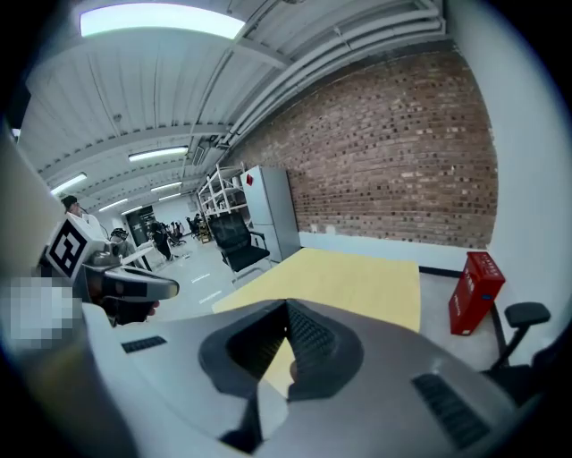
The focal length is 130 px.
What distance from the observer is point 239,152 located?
2.716m

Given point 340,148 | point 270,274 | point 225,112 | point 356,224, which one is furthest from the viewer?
point 225,112

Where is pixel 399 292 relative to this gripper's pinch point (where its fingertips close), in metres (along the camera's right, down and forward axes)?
(0.345, 0.130, 0.219)

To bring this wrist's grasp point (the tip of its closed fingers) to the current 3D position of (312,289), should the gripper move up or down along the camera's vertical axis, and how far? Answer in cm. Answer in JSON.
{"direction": "down", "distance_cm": 14.8}

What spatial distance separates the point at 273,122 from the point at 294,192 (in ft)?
3.971

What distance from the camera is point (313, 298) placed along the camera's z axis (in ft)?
1.329

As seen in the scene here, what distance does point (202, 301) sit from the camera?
149.3 cm

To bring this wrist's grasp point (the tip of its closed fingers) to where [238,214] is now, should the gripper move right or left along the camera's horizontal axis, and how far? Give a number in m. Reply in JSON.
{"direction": "left", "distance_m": 0.675}

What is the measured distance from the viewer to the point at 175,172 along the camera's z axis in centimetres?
352.9

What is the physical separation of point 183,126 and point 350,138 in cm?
275.3

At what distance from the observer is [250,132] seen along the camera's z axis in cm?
224.5

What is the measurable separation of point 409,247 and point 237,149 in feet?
11.799

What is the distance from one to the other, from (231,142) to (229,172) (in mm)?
628

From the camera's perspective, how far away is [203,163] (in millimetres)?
3480

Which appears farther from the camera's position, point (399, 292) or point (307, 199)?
point (307, 199)

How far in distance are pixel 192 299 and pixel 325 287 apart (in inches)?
78.36

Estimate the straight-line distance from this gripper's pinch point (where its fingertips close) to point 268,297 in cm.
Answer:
39.2

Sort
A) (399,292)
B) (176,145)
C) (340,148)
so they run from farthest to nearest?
(176,145)
(340,148)
(399,292)

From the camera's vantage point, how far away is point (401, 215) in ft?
3.857

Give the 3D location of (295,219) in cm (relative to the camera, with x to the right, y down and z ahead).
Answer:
(11.4, -20.8, 222.6)

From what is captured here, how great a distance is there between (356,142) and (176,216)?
628.9 centimetres

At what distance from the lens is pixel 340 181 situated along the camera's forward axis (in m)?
1.521

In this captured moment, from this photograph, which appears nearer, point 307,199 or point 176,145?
point 307,199

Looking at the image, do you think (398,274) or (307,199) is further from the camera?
(307,199)

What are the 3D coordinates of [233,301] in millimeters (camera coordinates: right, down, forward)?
(-203, 258, 449)

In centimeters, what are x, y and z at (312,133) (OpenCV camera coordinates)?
(30.9, -127.7, 151.5)

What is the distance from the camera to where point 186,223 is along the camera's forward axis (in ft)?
16.015
